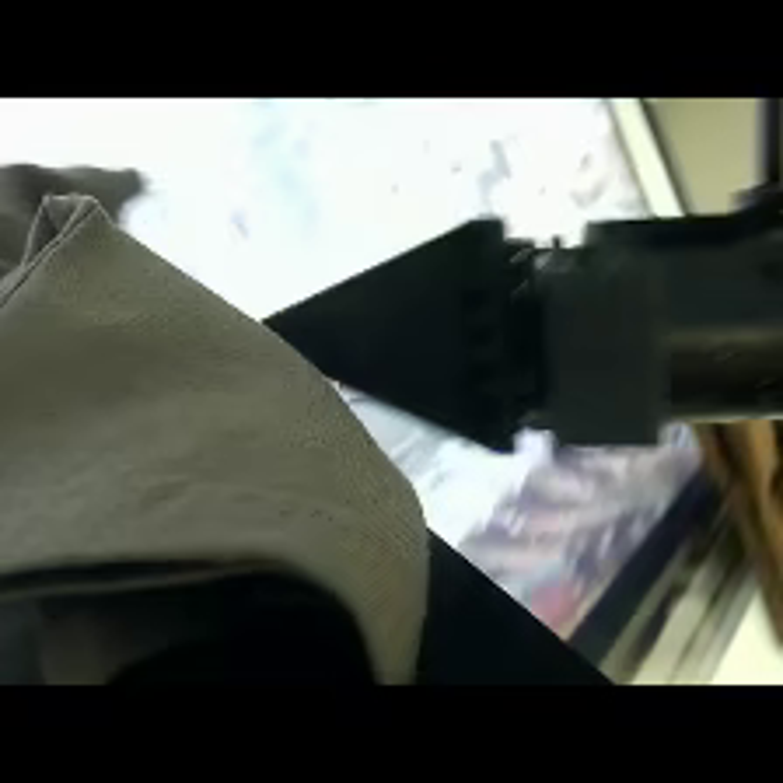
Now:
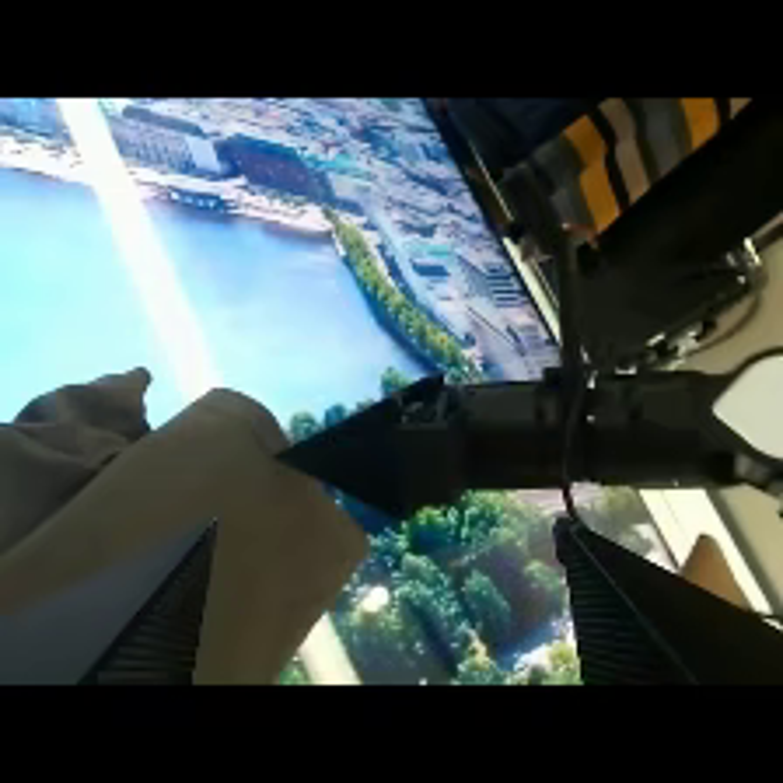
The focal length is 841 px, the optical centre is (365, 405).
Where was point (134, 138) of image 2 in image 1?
out of view
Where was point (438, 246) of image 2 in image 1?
out of view
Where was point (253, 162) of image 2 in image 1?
out of view
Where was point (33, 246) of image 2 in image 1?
out of view
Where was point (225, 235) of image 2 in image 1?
out of view
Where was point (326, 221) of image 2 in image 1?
out of view
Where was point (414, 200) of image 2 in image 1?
out of view
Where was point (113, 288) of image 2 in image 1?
out of view
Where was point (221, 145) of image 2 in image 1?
out of view
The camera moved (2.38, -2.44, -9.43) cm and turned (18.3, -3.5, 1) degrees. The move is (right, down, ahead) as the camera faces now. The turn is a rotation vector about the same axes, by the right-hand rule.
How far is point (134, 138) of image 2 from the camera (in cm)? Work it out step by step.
Match in image 1: out of view, so can't triangulate
Depth ≈ 60.5 cm
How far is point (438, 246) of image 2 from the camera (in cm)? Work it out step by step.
Match in image 1: out of view, so can't triangulate
Depth ≈ 81.2 cm
